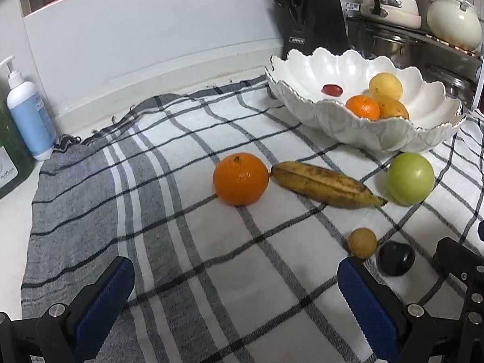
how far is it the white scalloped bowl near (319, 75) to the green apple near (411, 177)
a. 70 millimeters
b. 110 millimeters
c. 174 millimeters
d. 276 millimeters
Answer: d
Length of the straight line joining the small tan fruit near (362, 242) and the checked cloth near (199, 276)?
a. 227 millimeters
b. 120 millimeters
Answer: b
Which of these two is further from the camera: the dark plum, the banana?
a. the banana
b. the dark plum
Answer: a
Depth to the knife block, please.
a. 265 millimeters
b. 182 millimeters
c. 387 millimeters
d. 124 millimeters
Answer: c
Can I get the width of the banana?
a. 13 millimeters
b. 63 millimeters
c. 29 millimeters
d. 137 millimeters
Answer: c
